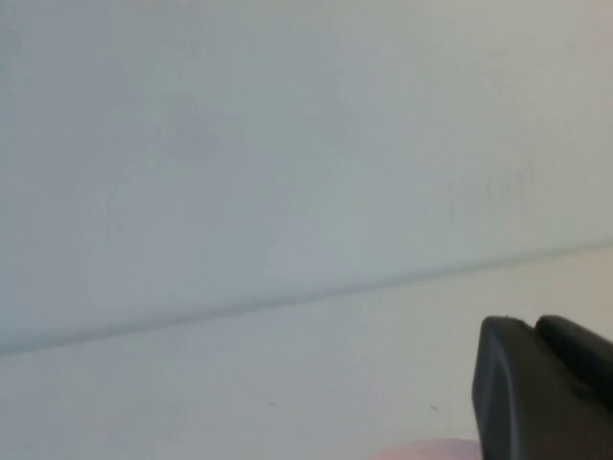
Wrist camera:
1. Does pixel <555, 340> lie beyond 8 in of the camera? Yes or no?
no
2. Less than 30 in between the lens and pixel <60, 34>? Yes or no?
yes
3. What's the camera depth reading for pixel <355, 23>? (Unit: inches) Number only.
25.0
4. For this image, determine the depth of pixel <160, 174>. (Unit: inches) Number only.
25.8
5. How far is pixel <119, 183> from me, looking through this camera? (Unit: inches) Number only.
25.6
6. What's the camera depth reading for pixel <406, 292>? (Unit: inches) Number only.
30.0
